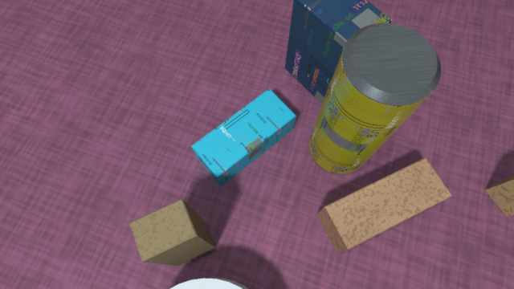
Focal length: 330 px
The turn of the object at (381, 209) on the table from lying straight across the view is 25 deg.
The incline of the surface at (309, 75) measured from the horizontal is 90 deg.
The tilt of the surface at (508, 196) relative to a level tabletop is 90 deg.
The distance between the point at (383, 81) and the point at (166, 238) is 14.4 centimeters.
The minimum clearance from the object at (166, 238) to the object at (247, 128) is 3.2 centimeters.
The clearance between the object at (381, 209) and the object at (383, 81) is 1.8 centimeters.
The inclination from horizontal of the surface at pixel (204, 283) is 0 deg.
